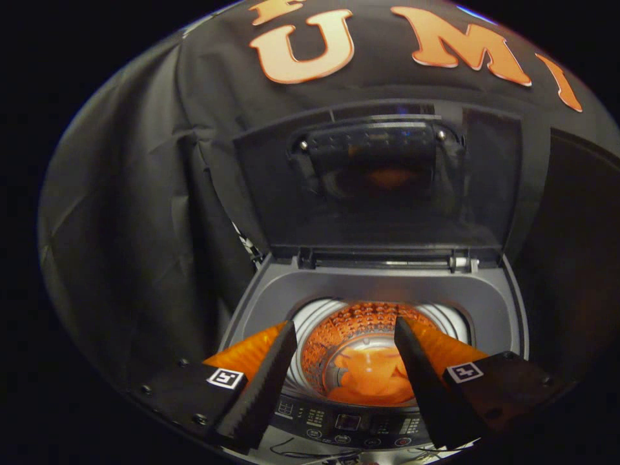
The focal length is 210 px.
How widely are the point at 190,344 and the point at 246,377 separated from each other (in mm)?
700

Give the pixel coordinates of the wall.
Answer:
(137,213)

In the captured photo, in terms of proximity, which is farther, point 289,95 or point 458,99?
point 289,95

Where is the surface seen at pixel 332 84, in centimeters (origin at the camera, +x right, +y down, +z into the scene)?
(3.9, -46.0, 43.8)

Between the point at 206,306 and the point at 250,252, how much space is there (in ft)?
0.96

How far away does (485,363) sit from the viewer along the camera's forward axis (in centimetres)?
5.2

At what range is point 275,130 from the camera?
0.790 ft

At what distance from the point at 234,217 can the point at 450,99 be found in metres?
0.80

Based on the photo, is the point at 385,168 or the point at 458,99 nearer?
the point at 385,168

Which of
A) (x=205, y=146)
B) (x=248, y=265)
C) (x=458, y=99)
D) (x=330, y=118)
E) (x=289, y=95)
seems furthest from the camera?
(x=248, y=265)

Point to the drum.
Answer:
(363, 323)

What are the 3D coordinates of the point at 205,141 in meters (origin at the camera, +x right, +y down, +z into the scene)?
(-0.353, -0.340, 0.573)

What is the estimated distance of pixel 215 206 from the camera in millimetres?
674

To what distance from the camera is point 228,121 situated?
0.59 metres

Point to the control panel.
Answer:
(347, 423)

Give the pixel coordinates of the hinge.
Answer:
[386,260]

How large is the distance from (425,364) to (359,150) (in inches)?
9.14

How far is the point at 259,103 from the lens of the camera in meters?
0.54

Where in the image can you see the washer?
[493,310]

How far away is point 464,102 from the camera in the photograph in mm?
325

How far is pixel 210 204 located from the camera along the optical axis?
65.9 centimetres

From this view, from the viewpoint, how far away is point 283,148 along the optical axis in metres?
0.25
